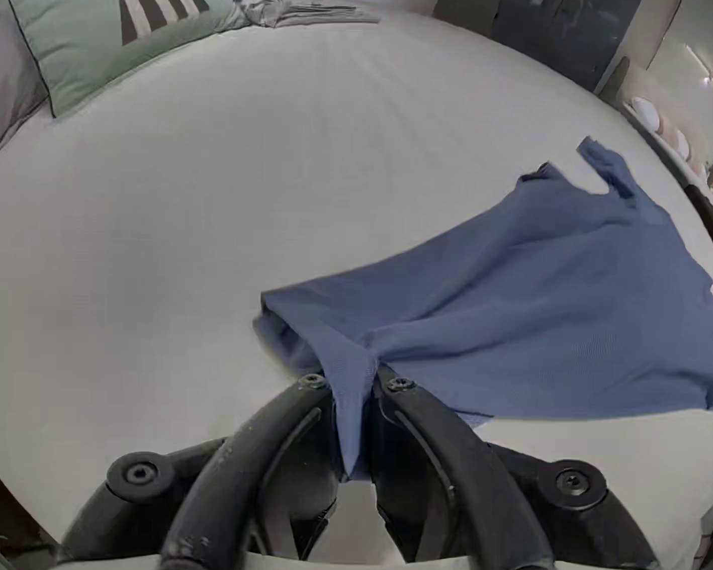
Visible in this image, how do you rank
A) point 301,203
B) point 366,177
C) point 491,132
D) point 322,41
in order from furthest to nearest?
point 322,41 > point 491,132 > point 366,177 > point 301,203

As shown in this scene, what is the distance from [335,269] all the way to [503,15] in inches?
113.33

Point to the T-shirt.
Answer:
(532, 304)

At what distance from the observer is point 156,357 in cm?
11.7

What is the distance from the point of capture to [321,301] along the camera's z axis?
0.148 meters

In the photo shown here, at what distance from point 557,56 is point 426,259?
304.7cm

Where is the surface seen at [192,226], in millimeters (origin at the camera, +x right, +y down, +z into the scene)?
(-101, -33, 154)

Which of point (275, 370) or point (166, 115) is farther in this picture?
point (166, 115)

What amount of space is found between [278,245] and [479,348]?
129mm

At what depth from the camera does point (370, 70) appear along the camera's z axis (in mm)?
306

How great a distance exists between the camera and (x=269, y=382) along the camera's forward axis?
12.5cm

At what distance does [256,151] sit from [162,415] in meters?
0.187

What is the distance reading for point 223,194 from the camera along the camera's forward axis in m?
0.169

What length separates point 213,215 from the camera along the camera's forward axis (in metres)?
0.160

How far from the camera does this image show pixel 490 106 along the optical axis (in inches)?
12.54

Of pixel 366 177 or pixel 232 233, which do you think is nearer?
pixel 232 233

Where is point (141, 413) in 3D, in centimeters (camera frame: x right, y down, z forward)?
(-10.0, 6.4, 10.3)

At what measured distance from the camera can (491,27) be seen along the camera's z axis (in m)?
1.130
